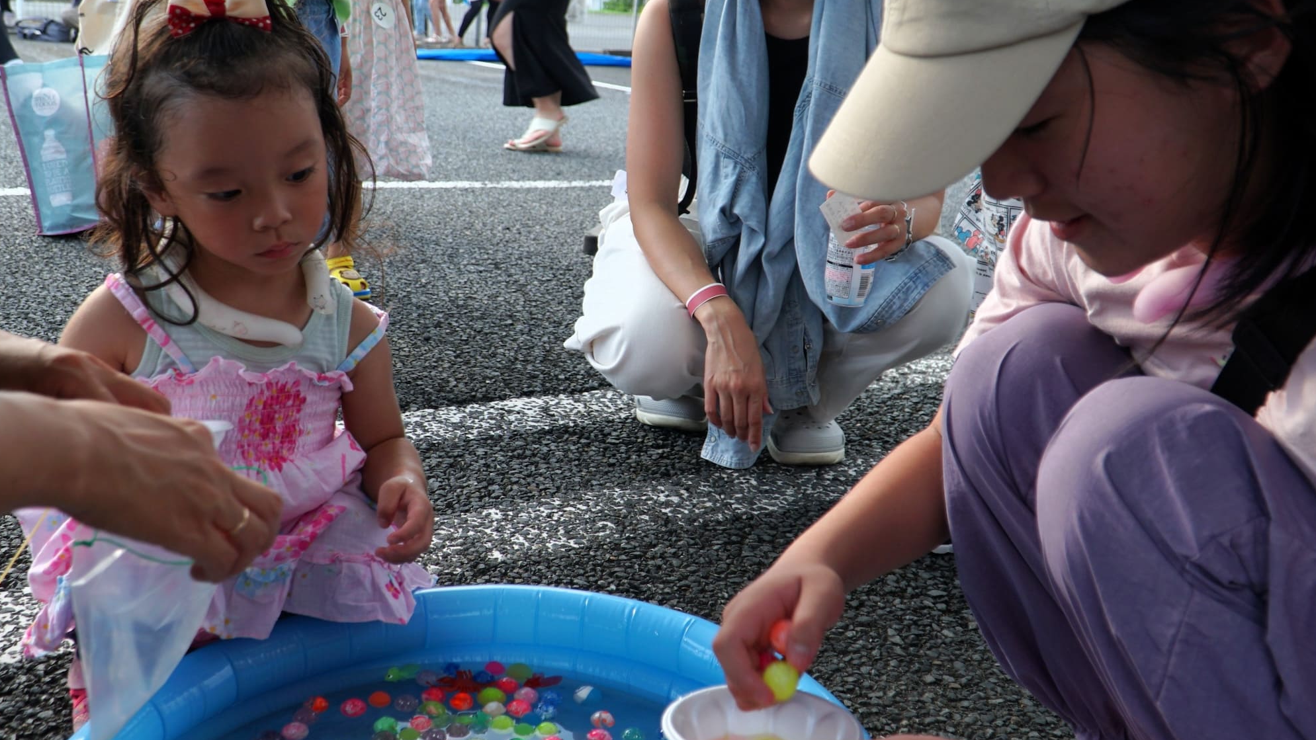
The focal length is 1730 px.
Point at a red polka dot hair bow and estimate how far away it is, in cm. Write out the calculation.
Position in the image: (216, 7)
Endpoints: (167, 9), (266, 6)
Apparent span = √((266 - 167)² + (9 - 6)²) = 99 px
True span ≈ 7.9 cm
Distance = focal length · true span / apparent span = 1730 · 7.9 / 99 = 138.1 cm
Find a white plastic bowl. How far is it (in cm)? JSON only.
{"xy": [739, 723], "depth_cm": 111.9}
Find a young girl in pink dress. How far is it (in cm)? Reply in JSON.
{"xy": [244, 303], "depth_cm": 140.5}
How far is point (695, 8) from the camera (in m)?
1.770
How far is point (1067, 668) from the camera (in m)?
1.188
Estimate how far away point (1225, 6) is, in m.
0.925
